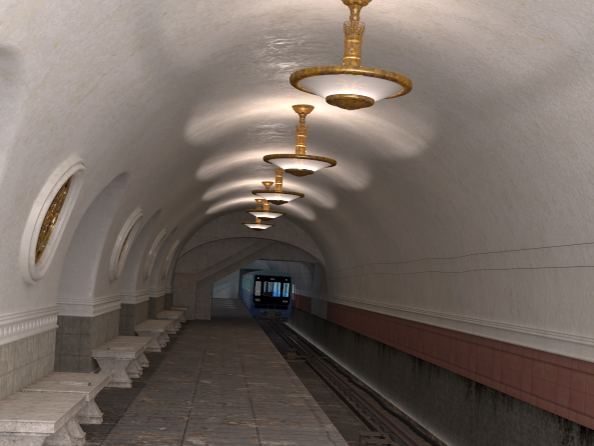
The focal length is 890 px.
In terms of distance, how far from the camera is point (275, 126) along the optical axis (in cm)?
1378

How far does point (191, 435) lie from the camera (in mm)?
8993

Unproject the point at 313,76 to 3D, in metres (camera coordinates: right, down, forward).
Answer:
(0.14, -1.14, 7.02)

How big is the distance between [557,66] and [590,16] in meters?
1.02

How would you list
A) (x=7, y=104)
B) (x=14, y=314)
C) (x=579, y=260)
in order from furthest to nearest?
1. (x=579, y=260)
2. (x=14, y=314)
3. (x=7, y=104)

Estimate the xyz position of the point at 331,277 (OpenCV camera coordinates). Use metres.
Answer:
(1.22, 1.89, 30.62)

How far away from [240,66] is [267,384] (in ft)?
19.6

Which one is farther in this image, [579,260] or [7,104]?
[579,260]

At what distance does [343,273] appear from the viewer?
27.4 meters

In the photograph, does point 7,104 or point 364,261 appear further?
point 364,261

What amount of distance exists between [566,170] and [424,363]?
8762 millimetres

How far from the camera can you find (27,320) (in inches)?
326

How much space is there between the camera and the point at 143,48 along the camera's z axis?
282 inches

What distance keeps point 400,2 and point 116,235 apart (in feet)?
23.5

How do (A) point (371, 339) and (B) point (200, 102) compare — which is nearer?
(B) point (200, 102)

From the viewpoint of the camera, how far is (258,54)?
29.8 feet

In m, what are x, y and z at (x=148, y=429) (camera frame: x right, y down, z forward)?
(-1.55, 2.15, 9.23)

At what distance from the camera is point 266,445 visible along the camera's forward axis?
8.64 m

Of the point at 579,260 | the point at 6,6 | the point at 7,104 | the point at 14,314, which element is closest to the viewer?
the point at 6,6

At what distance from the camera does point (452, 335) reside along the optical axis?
14.5 metres

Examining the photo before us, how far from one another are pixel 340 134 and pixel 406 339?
588 centimetres

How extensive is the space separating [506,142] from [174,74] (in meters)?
3.58

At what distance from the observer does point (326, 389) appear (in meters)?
22.9
